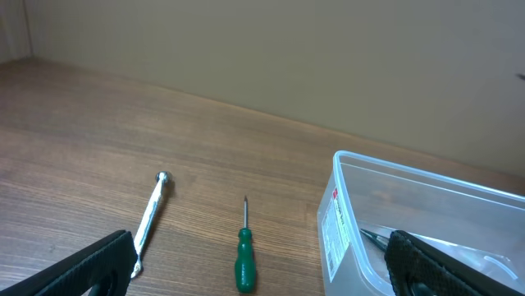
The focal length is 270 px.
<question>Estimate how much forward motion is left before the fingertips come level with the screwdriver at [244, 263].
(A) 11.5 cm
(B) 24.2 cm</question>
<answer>(A) 11.5 cm</answer>
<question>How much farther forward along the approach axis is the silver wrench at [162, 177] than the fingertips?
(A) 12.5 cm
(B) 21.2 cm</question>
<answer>(B) 21.2 cm</answer>
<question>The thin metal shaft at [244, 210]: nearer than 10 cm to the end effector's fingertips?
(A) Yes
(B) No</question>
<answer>(B) No</answer>
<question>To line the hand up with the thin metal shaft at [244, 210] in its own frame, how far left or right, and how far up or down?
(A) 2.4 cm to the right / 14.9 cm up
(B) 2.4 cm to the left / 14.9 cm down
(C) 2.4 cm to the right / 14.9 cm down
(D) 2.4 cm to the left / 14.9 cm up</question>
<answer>(B) 2.4 cm to the left / 14.9 cm down</answer>
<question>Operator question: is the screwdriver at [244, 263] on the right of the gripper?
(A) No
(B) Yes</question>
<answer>(A) No</answer>
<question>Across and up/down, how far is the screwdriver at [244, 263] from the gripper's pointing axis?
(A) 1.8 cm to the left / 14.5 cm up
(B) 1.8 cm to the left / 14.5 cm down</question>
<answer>(B) 1.8 cm to the left / 14.5 cm down</answer>
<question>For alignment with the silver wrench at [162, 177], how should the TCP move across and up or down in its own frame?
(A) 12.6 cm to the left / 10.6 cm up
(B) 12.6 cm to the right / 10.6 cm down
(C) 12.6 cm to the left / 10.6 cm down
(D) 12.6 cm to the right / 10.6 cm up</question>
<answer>(C) 12.6 cm to the left / 10.6 cm down</answer>
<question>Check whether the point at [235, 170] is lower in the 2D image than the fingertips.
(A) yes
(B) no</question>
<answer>(B) no</answer>
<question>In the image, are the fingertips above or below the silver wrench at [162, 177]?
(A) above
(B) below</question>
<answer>(B) below</answer>
